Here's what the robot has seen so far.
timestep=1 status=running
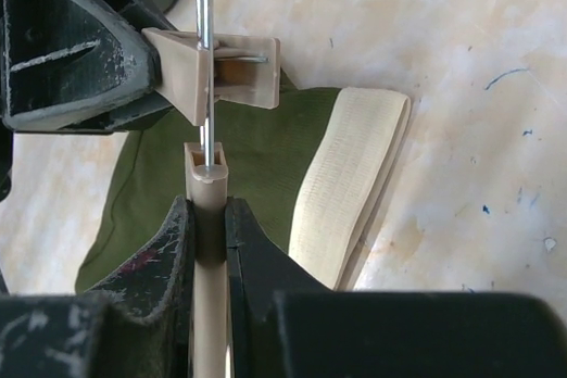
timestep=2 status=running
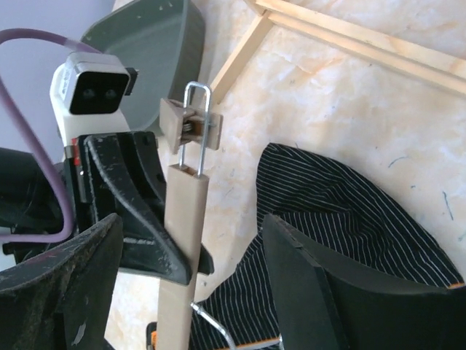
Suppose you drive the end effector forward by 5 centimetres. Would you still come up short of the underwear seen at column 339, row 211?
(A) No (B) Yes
B
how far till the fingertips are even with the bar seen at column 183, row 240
1.7 centimetres.
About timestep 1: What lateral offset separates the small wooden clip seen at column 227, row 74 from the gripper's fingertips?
0.3 centimetres to the right.
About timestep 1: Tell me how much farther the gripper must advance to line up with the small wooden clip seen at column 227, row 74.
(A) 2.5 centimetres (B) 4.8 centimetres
A
